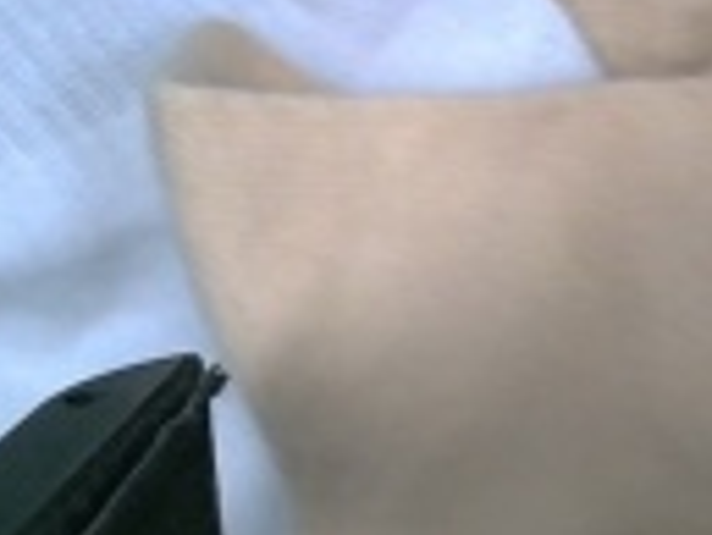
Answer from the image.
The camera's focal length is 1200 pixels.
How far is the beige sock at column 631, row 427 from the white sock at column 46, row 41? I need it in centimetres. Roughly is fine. 7 cm
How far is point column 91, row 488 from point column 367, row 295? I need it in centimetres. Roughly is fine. 4 cm
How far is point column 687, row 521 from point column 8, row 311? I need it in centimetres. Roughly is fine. 8 cm
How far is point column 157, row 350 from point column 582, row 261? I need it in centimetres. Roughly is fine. 6 cm
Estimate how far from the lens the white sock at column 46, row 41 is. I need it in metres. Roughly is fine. 0.14 m
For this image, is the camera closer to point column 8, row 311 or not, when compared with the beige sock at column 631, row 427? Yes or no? no
